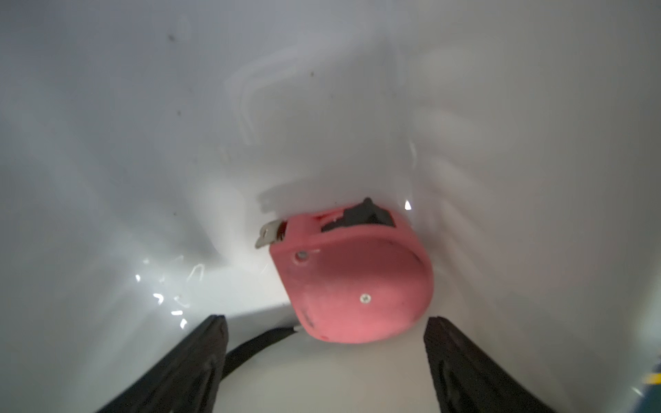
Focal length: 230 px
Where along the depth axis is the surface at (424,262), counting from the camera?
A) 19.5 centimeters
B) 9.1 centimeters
B)
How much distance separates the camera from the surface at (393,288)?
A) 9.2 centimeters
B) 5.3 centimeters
A)
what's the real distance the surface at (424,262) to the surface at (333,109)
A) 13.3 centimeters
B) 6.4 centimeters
B)
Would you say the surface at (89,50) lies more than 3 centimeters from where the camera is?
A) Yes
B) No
A)
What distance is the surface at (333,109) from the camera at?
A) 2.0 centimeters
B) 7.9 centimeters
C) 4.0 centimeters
B)
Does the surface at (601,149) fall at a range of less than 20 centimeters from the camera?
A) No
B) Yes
B)
